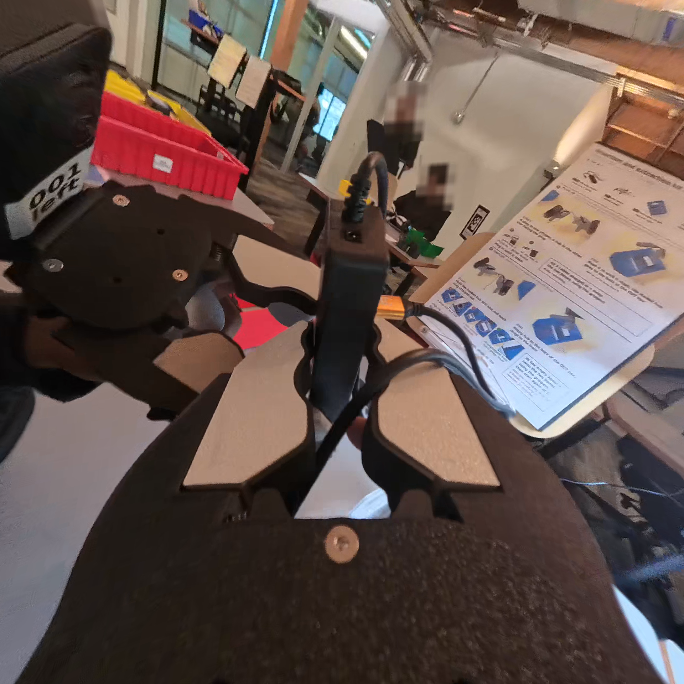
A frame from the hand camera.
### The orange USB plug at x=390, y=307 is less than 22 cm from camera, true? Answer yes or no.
yes

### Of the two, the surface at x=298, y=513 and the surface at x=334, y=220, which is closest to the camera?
That's the surface at x=334, y=220.

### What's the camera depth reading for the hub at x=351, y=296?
About 9.7 cm from the camera.

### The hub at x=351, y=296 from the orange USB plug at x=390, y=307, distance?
My estimate is 5.0 cm.

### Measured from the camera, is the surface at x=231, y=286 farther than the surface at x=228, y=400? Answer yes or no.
yes

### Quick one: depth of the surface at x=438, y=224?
About 256.7 cm.

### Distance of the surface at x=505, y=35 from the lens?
335.6 cm, roughly.

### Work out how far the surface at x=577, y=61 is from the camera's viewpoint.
Approximately 322.1 cm.

